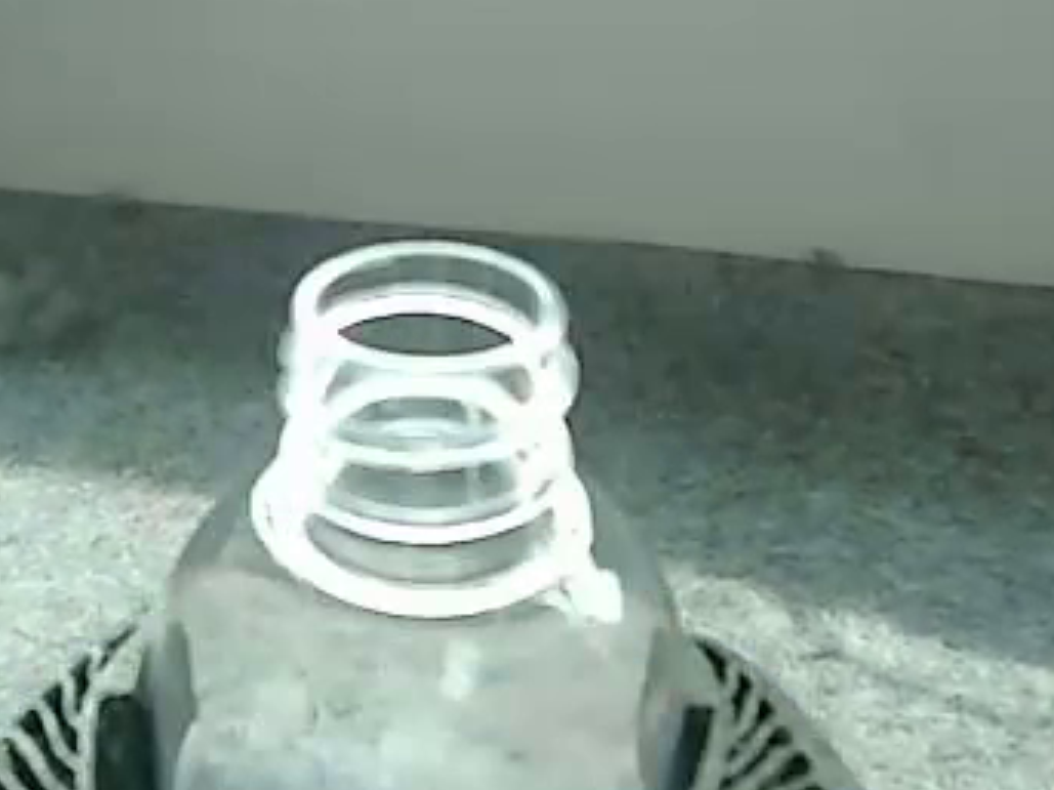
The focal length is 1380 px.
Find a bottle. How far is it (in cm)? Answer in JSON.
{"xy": [419, 693], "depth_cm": 10.0}
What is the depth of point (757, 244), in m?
0.45
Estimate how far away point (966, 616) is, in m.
0.32
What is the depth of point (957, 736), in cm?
28.9
